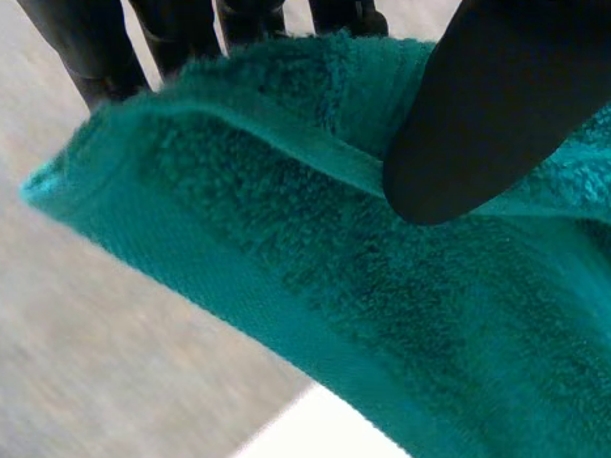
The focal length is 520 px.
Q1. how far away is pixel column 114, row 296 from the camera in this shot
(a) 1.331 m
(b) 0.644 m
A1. (b)

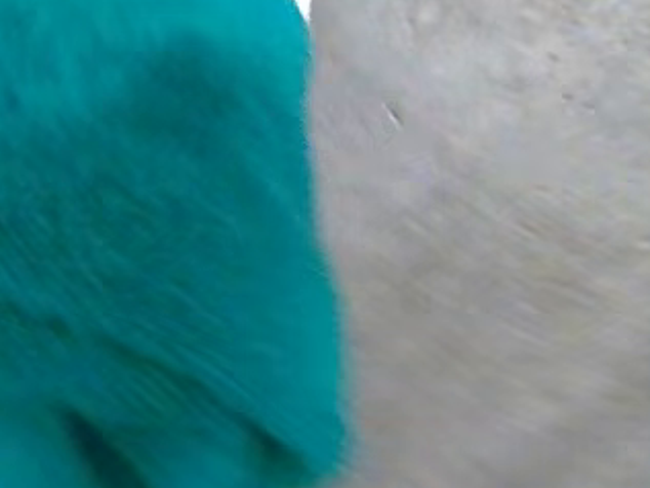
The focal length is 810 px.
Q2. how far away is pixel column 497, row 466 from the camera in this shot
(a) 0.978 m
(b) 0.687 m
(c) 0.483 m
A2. (a)

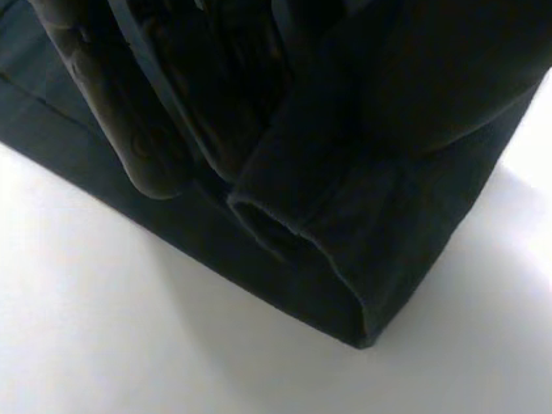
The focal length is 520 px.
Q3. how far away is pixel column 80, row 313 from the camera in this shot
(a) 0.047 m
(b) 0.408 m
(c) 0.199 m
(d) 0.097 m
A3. (c)

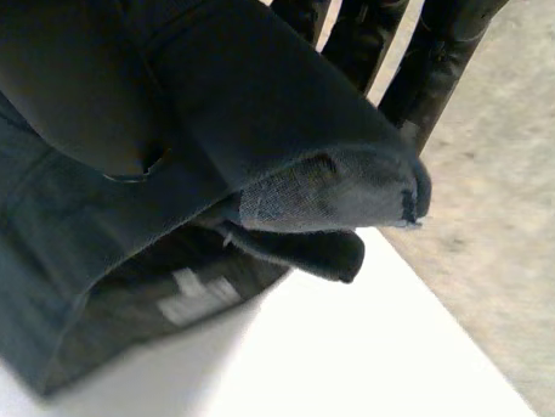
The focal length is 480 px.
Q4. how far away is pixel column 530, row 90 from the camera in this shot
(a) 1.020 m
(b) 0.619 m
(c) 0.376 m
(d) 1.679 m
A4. (b)

